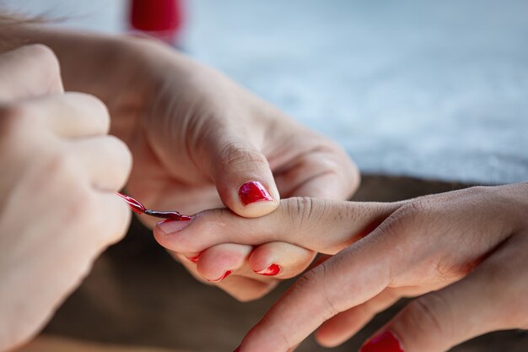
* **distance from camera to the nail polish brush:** 12.4 inches
